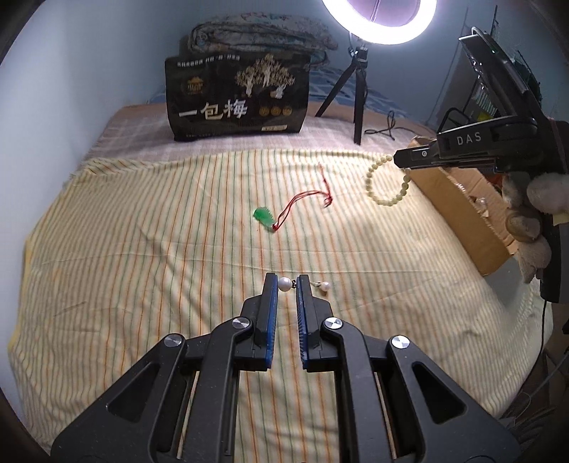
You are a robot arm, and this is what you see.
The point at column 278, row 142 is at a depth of 13.6 inches.
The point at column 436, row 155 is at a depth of 5.5 inches.
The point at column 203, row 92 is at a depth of 10.9 inches.
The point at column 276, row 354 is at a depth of 5.9 inches.
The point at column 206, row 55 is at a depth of 9.3 inches.
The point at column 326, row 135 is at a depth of 15.5 inches.
